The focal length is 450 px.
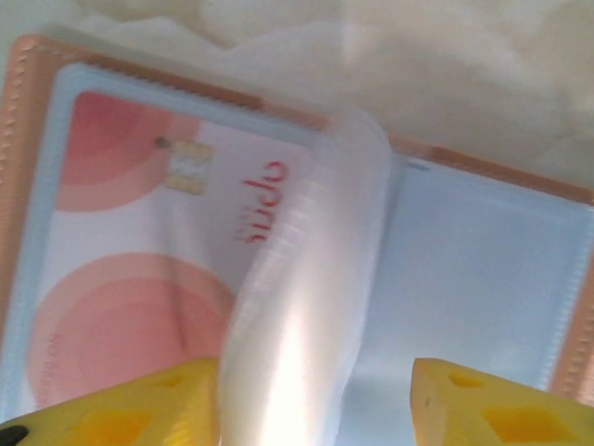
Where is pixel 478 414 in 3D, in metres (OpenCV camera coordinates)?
(0.027, 0.029, 0.067)

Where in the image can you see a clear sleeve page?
(304, 298)

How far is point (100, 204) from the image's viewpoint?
0.104 meters

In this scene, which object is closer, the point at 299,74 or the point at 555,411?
the point at 555,411

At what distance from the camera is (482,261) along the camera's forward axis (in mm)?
111

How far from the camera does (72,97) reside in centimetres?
10.1

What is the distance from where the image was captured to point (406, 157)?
0.110m

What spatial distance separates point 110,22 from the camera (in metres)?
0.110

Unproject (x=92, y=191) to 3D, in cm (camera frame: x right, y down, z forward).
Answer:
(-4.6, -0.7, 10.3)

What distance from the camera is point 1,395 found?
111 mm

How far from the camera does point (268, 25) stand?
0.361 feet

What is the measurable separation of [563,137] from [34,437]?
0.424 ft

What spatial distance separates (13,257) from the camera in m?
0.108

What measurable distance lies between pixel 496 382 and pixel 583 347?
5.9 centimetres

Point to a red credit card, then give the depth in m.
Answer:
(122, 275), 0.106 m

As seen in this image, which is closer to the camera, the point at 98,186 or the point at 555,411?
the point at 555,411

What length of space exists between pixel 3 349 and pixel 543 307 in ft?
0.439
